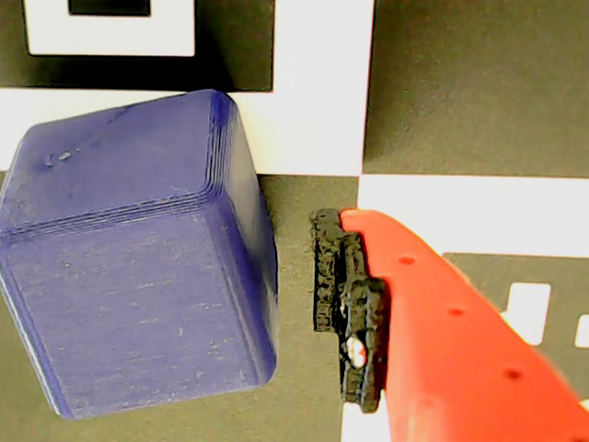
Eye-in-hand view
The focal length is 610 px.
### I'd like the distance from the camera to the blue cube near (137, 286). Use m.
0.065 meters.

### What is the distance between the blue cube near (137, 286) and point (164, 25), measured point to point (m)?
0.034 meters.

### How much distance lies between point (202, 184) and point (283, 175), point to point (m)?
0.024 meters.

### What distance separates point (202, 184) from the camera (m)?
0.063 meters.

### Given 0.09 meters, is point (96, 362) nearer the camera than that?
Yep.

### How much distance separates the camera from point (67, 285) (m)?
0.064 meters.

### camera to point (164, 25) distance pls
Use m.
0.076 meters.

